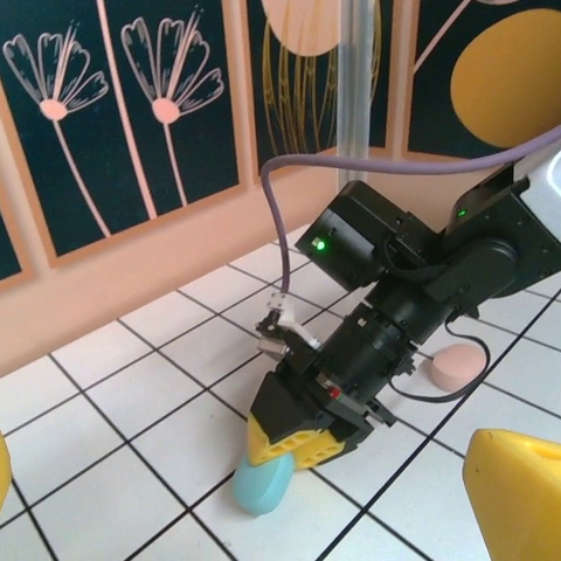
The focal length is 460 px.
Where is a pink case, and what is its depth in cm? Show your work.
Pixel: (455, 367)
Edge pixels: (443, 348), (469, 381)
Span in the image = sqrt((469 - 443)^2 + (381 - 348)^2) = 42 px
Real span ≈ 4.3 cm
Depth = focal length * real span / span in the image = 460 * 4.3 / 42 = 47.1 cm
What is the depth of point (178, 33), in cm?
57.8
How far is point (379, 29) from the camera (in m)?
0.759
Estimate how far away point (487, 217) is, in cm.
27.5
